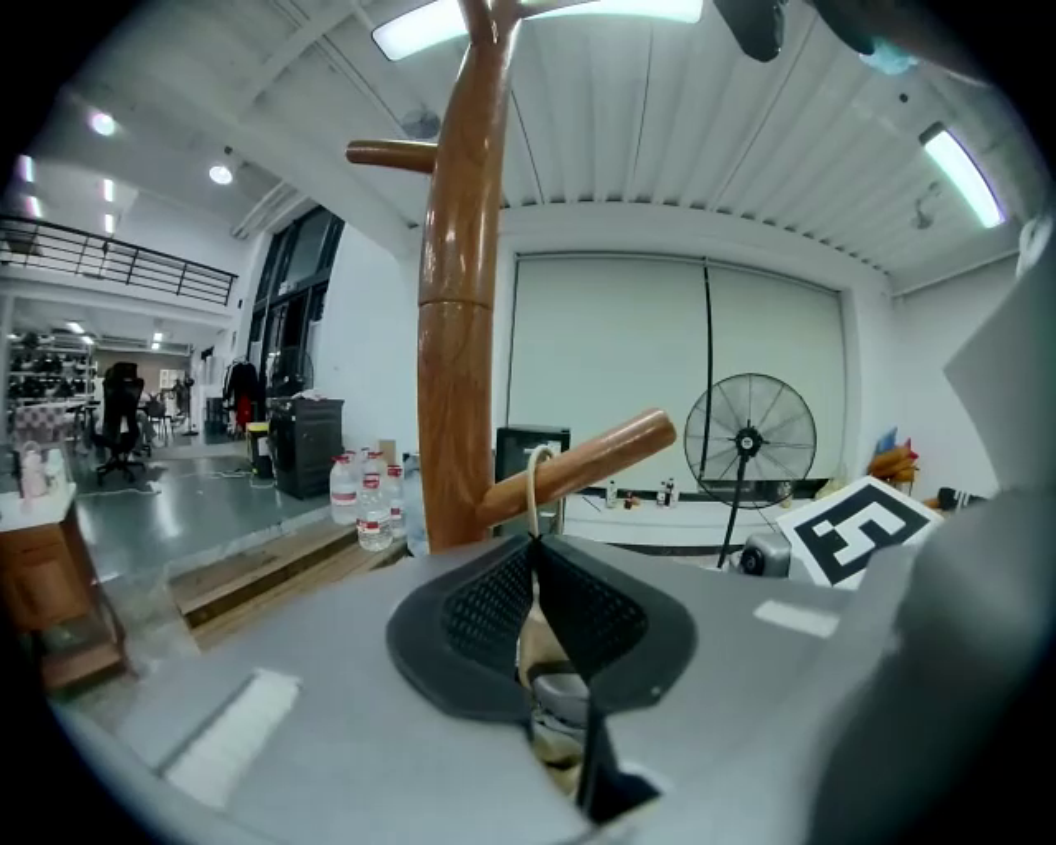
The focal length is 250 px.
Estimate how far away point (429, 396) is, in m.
0.089
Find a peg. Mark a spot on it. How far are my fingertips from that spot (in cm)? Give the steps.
Where the fingertips would meet: pixel (549, 533), depth ~ 11.0 cm
Peg: pixel (586, 467), depth ~ 9.4 cm
Ahead = object depth - fingertip depth = 9.4 - 11.0 = -1.6 cm
Right of the fingertips ~ 1.3 cm
Down from the fingertips ~ -3.5 cm
Total distance = sqrt(ahead**2 + right**2 + down**2) = sqrt((-1.6)**2 + 1.3**2 + (-3.5)**2) = 4.1 cm
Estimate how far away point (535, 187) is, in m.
1.505
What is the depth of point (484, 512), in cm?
9.7
